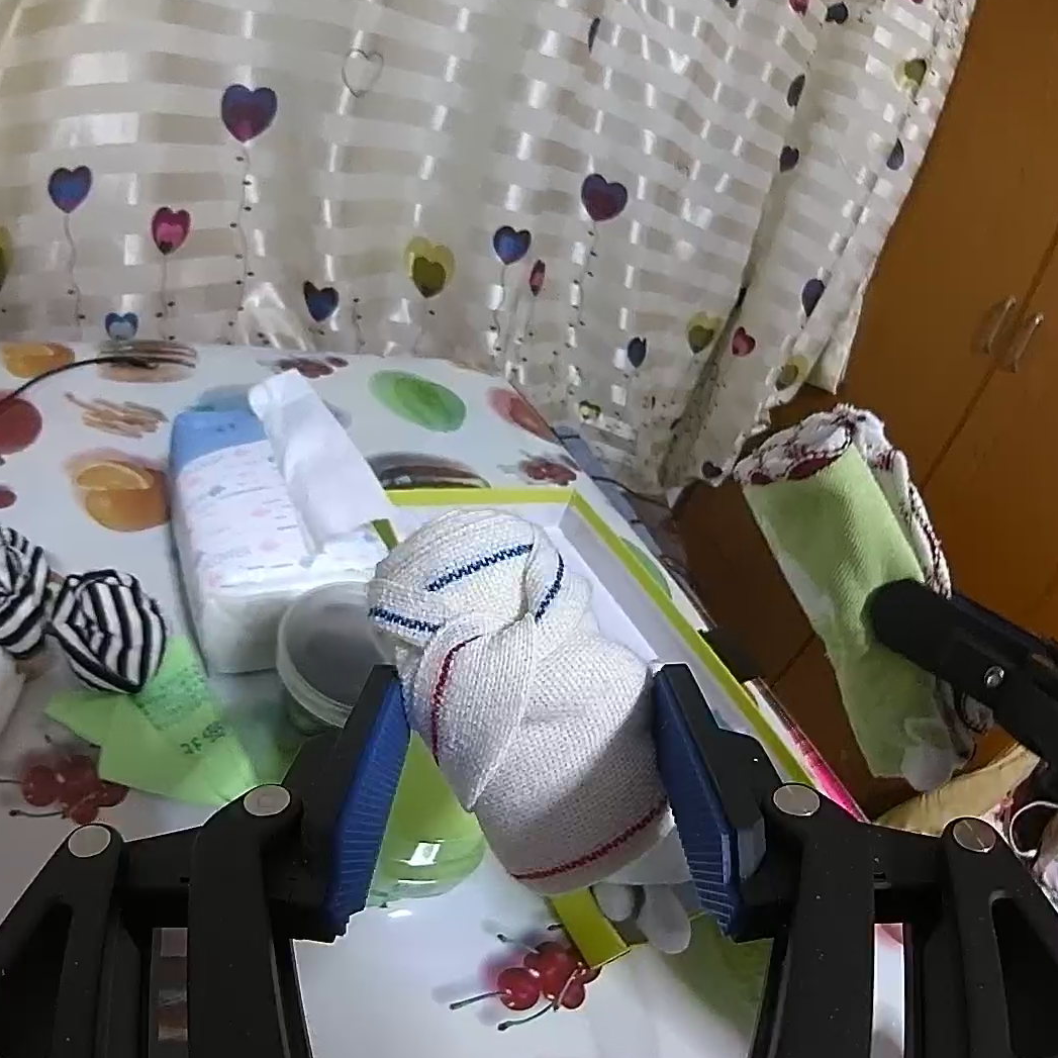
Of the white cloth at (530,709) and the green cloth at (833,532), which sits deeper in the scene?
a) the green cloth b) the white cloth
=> a) the green cloth
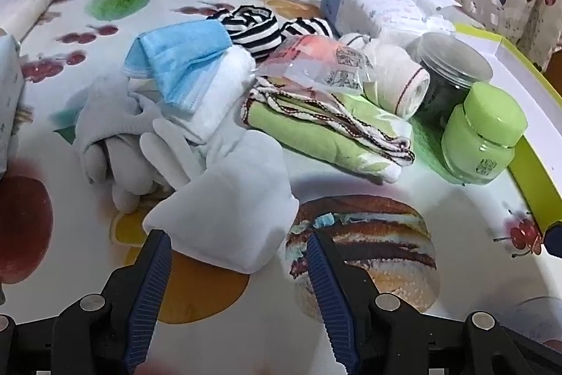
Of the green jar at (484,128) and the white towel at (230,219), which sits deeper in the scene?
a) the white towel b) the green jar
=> b) the green jar
